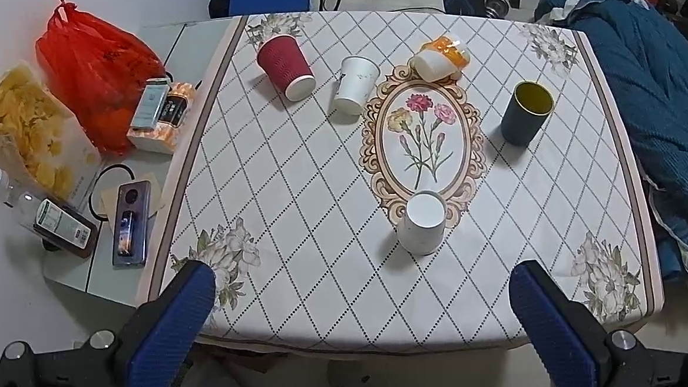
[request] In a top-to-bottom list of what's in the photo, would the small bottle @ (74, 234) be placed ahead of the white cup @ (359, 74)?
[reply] no
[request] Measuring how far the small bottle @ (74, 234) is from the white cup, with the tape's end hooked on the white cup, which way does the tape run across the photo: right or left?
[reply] left
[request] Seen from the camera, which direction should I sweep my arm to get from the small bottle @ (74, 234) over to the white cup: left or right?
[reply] right
